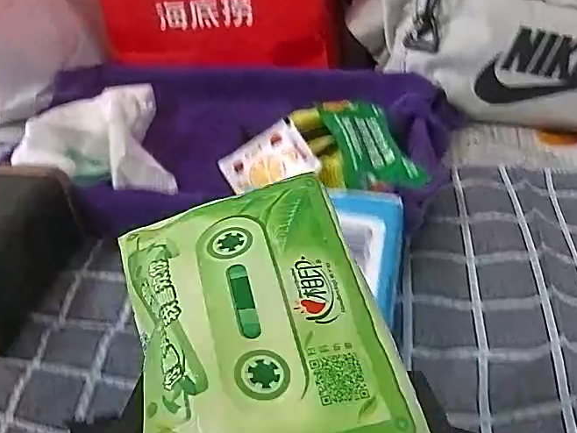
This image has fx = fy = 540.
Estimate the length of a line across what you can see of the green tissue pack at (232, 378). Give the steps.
Actual size: about 4.9 cm
Edge pixels: (144, 412), (384, 322)
Apparent size = sqrt((384 - 144)^2 + (412 - 322)^2) = 256 px
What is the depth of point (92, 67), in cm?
51.3
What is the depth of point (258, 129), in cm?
46.3
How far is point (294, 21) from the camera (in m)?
0.460
